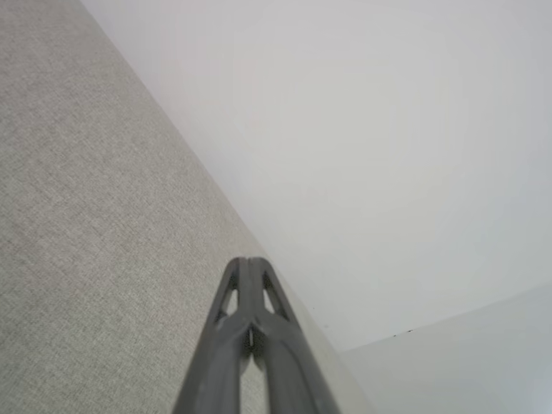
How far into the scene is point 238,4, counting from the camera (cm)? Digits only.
49.6

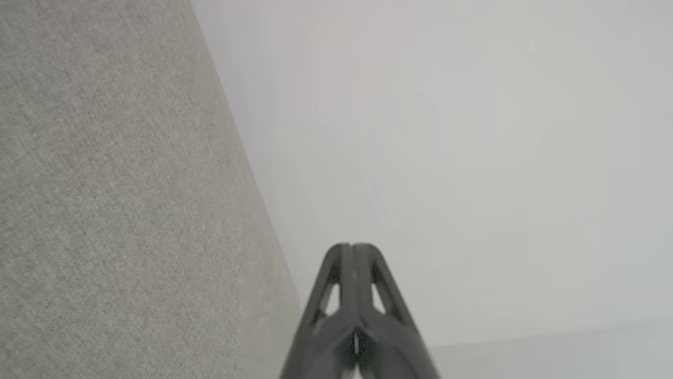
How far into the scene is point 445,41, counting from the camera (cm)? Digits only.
52.7

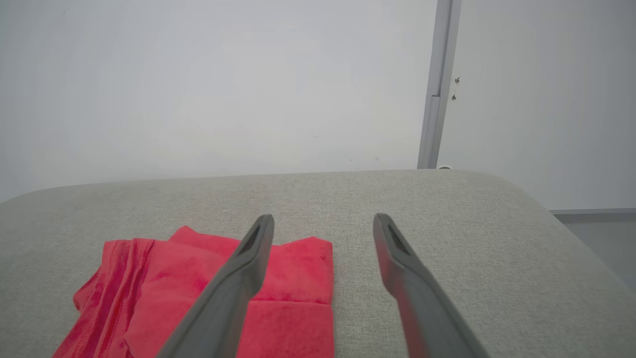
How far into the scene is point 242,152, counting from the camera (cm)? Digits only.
63.4

